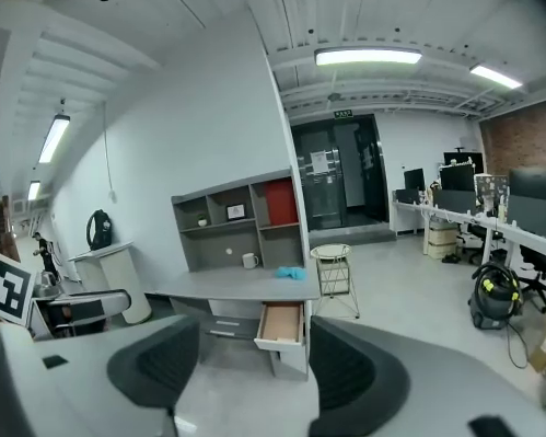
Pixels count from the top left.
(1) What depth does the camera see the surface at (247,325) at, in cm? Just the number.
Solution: 105.3
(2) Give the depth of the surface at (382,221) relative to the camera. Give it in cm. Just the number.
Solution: 352.7
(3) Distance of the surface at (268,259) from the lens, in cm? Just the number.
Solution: 112.8
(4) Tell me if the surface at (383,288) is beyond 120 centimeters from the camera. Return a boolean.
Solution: true
